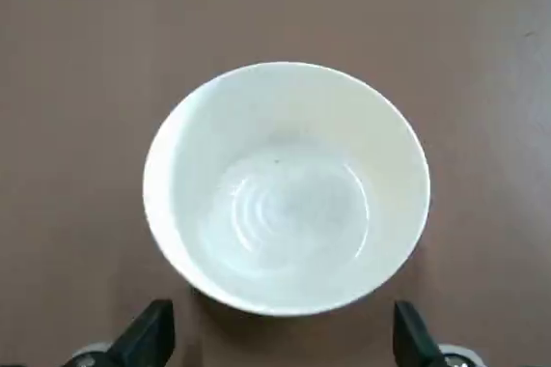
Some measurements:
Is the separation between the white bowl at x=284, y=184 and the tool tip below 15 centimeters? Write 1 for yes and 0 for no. 1
